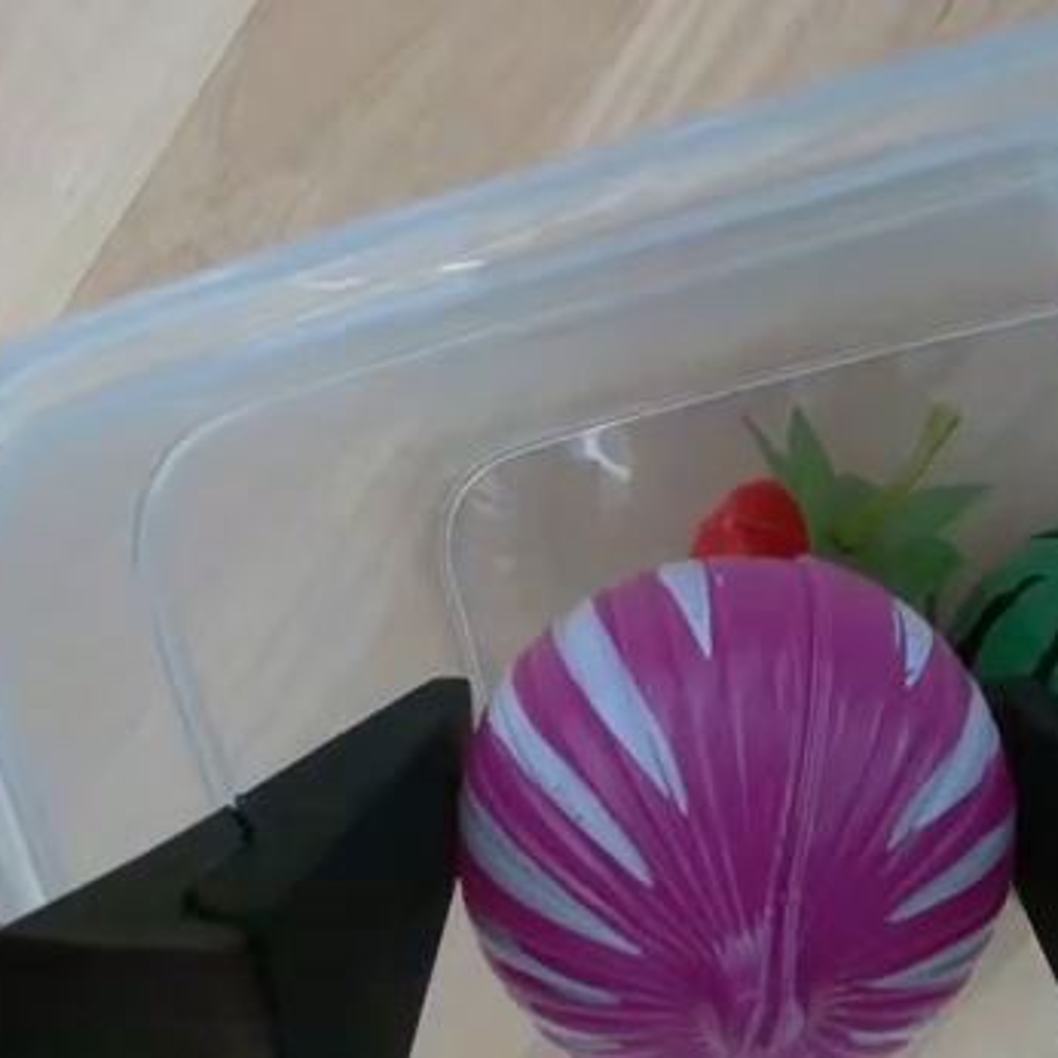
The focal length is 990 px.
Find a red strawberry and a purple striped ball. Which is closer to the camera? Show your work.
Red strawberry: pixel (750, 530), depth: about 15.5 cm
Purple striped ball: pixel (738, 790), depth: about 8.3 cm
Comparison: 8.3 < 15.5
Closer to the camera: purple striped ball
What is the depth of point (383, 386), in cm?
16.0
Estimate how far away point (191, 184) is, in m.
0.155
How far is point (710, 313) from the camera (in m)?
0.156
